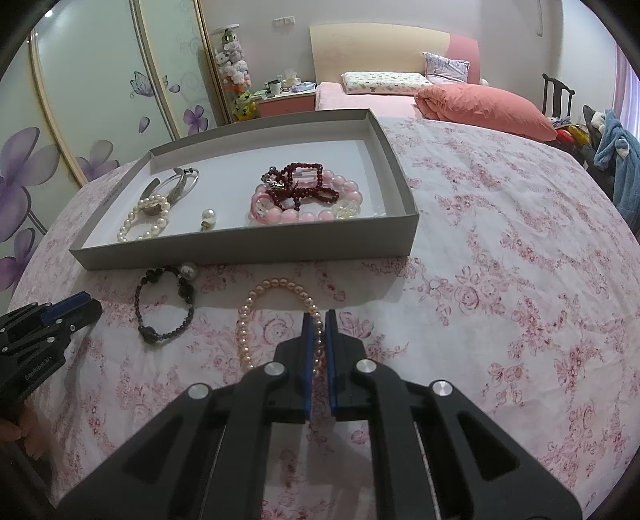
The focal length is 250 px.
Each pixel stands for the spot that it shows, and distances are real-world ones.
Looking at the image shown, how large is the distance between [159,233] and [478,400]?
0.905 ft

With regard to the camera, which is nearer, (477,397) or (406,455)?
(406,455)

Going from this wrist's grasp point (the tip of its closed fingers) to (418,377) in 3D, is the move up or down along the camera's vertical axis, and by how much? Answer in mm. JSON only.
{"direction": "down", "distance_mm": 22}

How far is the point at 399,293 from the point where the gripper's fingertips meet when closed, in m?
0.050

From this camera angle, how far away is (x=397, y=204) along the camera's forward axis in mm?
166

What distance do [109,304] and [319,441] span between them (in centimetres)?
19.9

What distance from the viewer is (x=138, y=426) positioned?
0.093m

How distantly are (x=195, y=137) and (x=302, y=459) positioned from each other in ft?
1.218

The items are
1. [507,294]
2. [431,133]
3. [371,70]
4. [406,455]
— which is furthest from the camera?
[371,70]

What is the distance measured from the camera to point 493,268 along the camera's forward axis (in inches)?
5.45

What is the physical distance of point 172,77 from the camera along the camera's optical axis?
3.549 ft

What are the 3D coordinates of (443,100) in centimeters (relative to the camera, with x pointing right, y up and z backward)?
(56.3, 72.2, -82.7)

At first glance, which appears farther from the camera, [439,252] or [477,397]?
[439,252]

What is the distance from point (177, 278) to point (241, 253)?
2.31 inches

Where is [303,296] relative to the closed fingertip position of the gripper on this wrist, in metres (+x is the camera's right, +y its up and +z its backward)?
(-0.010, 0.016, -0.014)

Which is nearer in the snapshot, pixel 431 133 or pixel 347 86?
pixel 431 133

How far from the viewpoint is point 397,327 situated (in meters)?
0.124

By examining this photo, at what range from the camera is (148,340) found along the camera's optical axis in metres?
0.129

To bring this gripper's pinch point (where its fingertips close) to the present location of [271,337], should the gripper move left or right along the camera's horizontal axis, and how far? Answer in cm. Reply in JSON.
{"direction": "left", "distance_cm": 2.7}

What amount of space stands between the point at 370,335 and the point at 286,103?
1.969m

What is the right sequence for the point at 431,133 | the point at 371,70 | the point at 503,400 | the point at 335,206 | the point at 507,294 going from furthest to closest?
the point at 371,70, the point at 431,133, the point at 335,206, the point at 507,294, the point at 503,400

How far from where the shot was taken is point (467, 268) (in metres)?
0.142

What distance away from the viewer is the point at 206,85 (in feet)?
4.980

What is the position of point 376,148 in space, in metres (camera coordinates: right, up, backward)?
(0.059, 0.116, -0.230)

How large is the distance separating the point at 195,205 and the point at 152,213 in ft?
0.188

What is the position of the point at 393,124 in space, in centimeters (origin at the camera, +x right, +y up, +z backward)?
(10.7, 19.6, -30.3)

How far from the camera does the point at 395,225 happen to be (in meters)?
0.130
